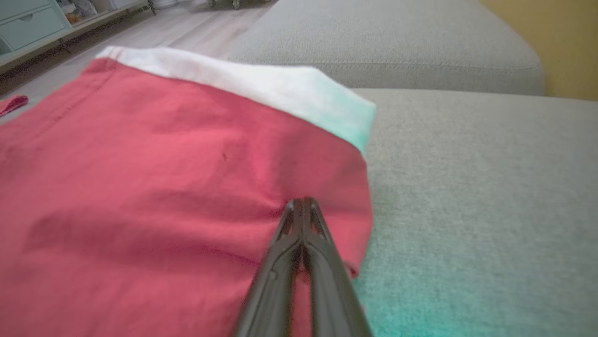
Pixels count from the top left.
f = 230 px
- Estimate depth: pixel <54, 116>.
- 10.4 centimetres
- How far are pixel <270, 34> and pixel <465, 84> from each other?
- 33.8 centimetres
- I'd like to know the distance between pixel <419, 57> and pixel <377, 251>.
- 36.8 centimetres
